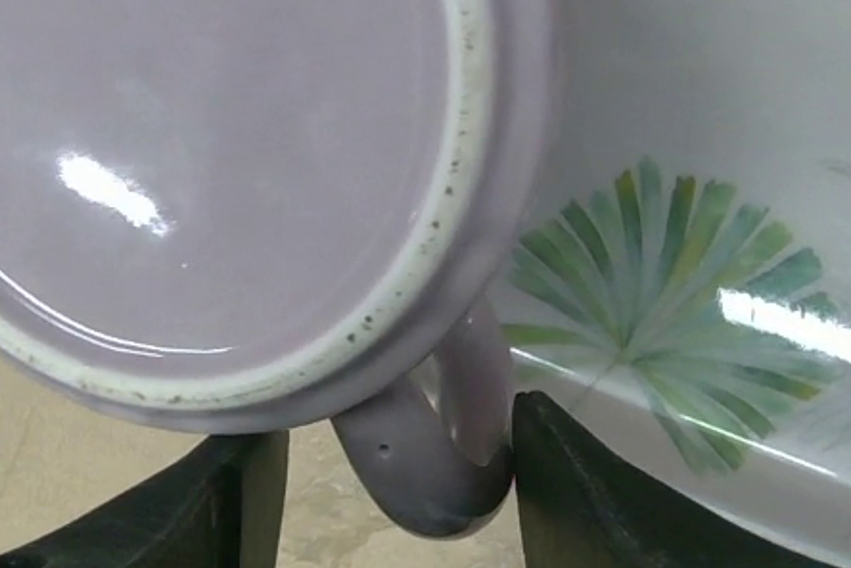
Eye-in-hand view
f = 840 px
Q1. The lilac mug never gets reached by a sideways scan starting at the image centre if the scan goes which way, left or right?
A1. Right

Q2. To approach the lilac mug, should a gripper at the image's centre head left or right in the picture?
A2. Left

